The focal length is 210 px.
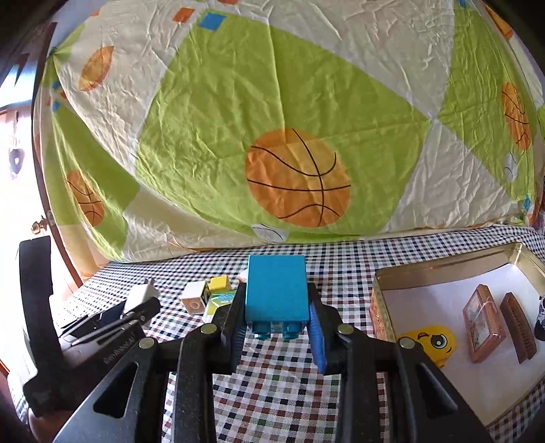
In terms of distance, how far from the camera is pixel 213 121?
274mm

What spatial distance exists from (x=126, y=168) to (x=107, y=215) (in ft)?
0.459

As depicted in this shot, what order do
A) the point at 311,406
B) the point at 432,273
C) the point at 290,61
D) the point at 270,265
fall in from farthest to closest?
the point at 290,61 > the point at 432,273 > the point at 311,406 > the point at 270,265

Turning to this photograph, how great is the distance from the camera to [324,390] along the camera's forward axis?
145mm

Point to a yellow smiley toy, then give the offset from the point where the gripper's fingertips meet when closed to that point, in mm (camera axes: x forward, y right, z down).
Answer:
[433,341], offset (-8, 132, 53)

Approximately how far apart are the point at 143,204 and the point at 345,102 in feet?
1.385

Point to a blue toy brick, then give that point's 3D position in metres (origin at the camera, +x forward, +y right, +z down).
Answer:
[277, 290], at (0.103, 0.001, 0.028)

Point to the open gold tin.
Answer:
(378, 283)

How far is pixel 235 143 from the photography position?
0.288 metres

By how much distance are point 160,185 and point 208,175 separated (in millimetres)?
114

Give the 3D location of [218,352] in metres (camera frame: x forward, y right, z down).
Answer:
(0.069, -0.022, 0.045)

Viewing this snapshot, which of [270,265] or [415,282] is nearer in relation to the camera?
[270,265]

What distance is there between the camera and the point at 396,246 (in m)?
0.321

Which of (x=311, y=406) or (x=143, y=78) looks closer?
(x=311, y=406)

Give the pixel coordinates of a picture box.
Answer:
(484, 322)

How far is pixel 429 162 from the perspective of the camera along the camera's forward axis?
0.256 meters

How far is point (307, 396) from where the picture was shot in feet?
0.467

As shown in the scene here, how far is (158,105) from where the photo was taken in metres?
0.265

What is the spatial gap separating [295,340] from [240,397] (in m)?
0.087

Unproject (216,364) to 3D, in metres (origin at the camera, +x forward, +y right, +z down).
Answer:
(0.065, -0.022, 0.048)

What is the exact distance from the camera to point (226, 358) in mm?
67
